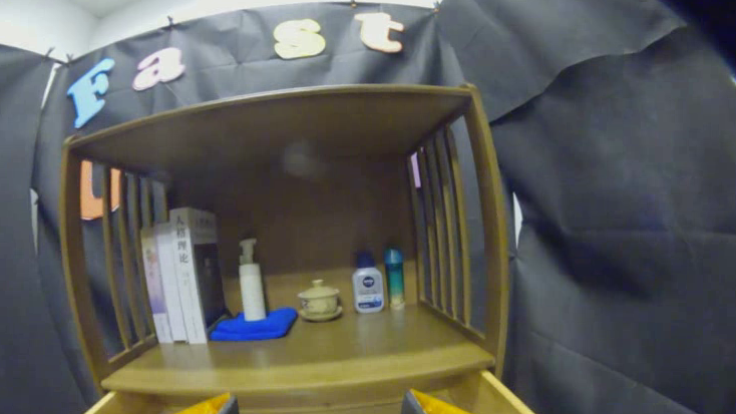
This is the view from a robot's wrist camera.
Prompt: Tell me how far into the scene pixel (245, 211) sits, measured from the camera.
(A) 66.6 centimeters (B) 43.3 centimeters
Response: A

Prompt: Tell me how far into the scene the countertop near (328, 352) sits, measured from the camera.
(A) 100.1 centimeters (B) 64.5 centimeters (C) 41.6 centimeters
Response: C

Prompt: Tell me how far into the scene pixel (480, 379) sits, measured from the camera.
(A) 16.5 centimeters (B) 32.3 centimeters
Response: B

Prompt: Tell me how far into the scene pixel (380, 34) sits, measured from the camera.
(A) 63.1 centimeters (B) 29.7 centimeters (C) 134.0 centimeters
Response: C

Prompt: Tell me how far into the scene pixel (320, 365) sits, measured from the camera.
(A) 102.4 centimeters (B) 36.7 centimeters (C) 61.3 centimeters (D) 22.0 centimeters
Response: B

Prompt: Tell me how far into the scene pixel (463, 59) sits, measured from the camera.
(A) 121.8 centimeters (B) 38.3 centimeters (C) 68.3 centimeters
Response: A

